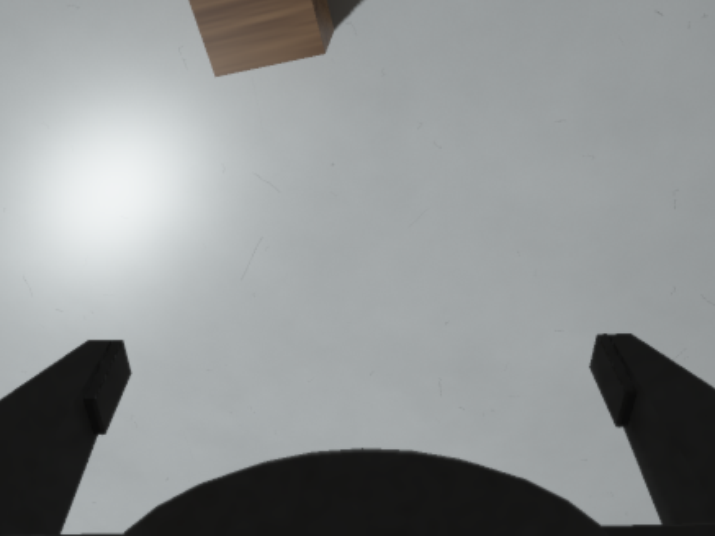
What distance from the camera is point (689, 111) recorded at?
24.4cm

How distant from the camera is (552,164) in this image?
259mm

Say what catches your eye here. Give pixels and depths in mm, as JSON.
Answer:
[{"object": "block", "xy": [260, 8], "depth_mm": 203}]

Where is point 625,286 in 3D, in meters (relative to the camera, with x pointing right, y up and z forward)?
(0.119, -0.008, 0.289)

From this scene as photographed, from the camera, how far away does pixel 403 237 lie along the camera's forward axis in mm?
282

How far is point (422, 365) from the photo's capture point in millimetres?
322

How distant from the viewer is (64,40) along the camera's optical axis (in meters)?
0.244

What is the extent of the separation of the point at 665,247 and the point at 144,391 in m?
0.260

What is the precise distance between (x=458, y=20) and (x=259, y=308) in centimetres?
15.6

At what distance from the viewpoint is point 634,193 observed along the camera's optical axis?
0.264 meters

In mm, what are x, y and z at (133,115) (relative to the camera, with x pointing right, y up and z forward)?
(-89, 61, 259)

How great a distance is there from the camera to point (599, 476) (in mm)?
358

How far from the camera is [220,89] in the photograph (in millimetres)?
251
